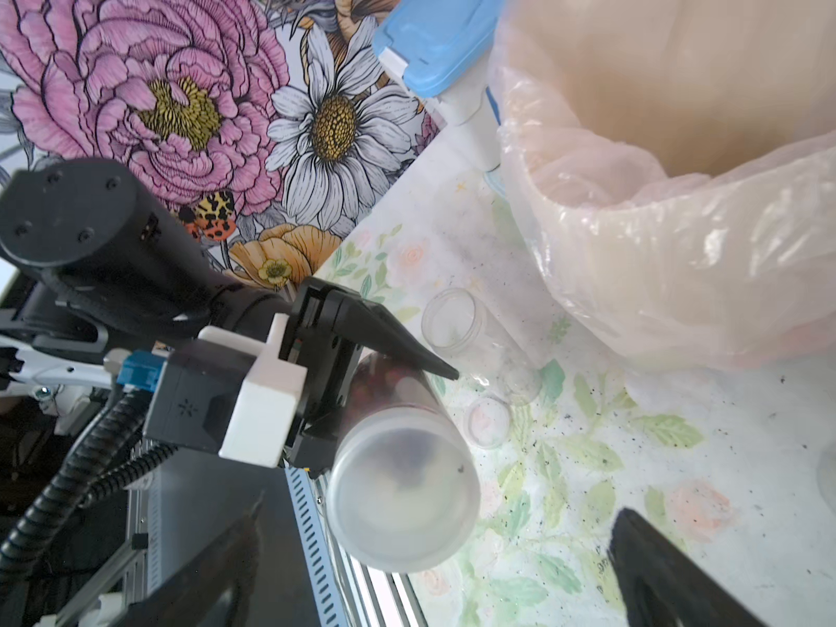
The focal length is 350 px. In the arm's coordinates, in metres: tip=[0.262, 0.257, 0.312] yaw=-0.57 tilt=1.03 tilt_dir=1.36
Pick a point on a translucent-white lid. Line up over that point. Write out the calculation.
Translucent-white lid: pixel (403, 488)
Going straight down, the gripper lands at: (600, 522)
Error right in the image ≈ -0.022 m
Error up in the image ≈ 0.011 m
Image right, in the arm's axes = (cos(yaw), sin(yaw)) = (cos(-0.57), sin(-0.57)) = (0.842, -0.540)
Image up, in the arm's axes = (-sin(yaw), cos(yaw)) = (0.540, 0.842)
Move = error right * image right + error up * image up = -0.022 * (0.842, -0.540) + 0.011 * (0.540, 0.842) = (-0.013, 0.021) m
New position = tip + move = (0.262, 0.257) + (-0.013, 0.021) = (0.249, 0.278) m
Length of the move = sqrt((-0.013)^2 + 0.021^2) = 0.025 m
Already lined up (within 0.02 m)? 0.025 >= 0.02, so no
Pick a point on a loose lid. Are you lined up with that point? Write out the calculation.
Loose lid: pixel (486, 421)
Going straight down, the gripper lands at: (600, 522)
Error right in the image ≈ -0.108 m
Error up in the image ≈ 0.100 m
Image right, in the arm's axes = (cos(yaw), sin(yaw)) = (cos(-0.57), sin(-0.57)) = (0.842, -0.540)
Image up, in the arm's axes = (-sin(yaw), cos(yaw)) = (0.540, 0.842)
Move = error right * image right + error up * image up = -0.108 * (0.842, -0.540) + 0.100 * (0.540, 0.842) = (-0.037, 0.143) m
New position = tip + move = (0.262, 0.257) + (-0.037, 0.143) = (0.225, 0.400) m
Length of the move = sqrt((-0.037)^2 + 0.143^2) = 0.148 m
Lined up (within 0.02 m)? 0.148 >= 0.02, so no
